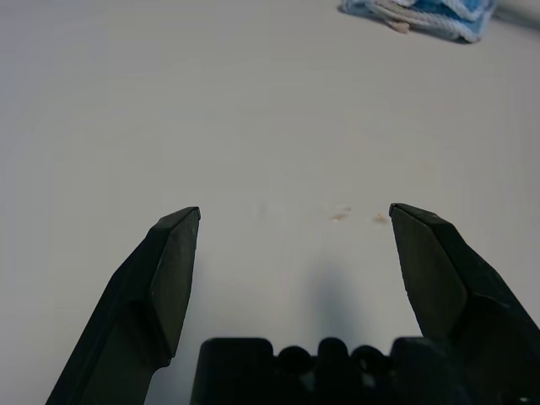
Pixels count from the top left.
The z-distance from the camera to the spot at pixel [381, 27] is 405 mm.
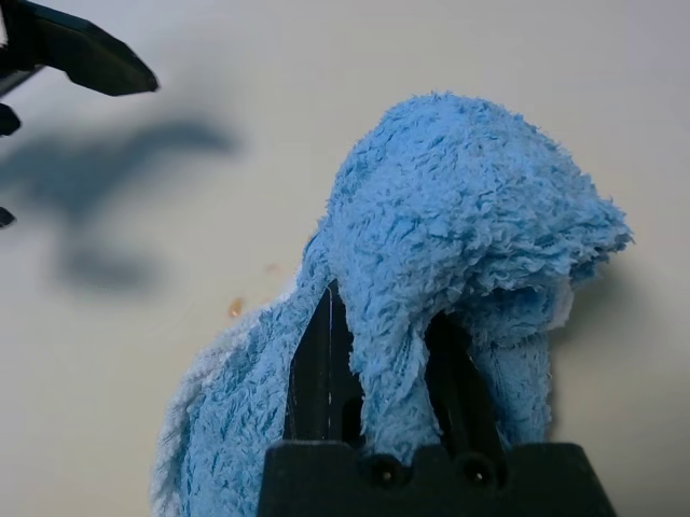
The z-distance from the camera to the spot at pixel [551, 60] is 163 mm.
